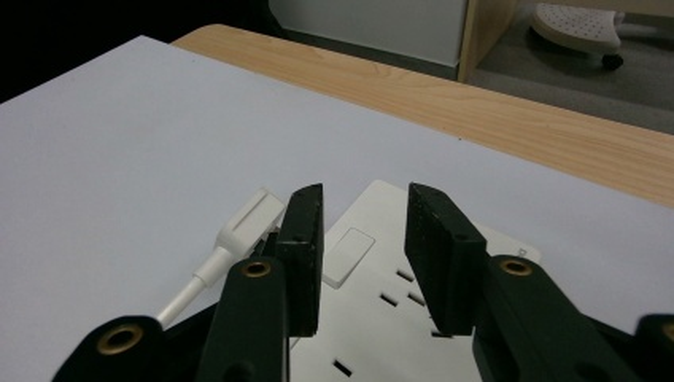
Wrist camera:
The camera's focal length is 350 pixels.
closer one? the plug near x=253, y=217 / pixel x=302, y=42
The plug near x=253, y=217
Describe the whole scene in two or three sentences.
Two black gripper fingers reach over a table covered with a pale sheet, where a white panel with socket slots lies beside a white plug on a cable. The light wooden edge of the table shows behind them. In the background there is a grey floor and what looks like the base of a chair with a caster.
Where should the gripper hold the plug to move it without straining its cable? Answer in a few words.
By its rigid body
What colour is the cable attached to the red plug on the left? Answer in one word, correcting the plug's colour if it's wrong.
White
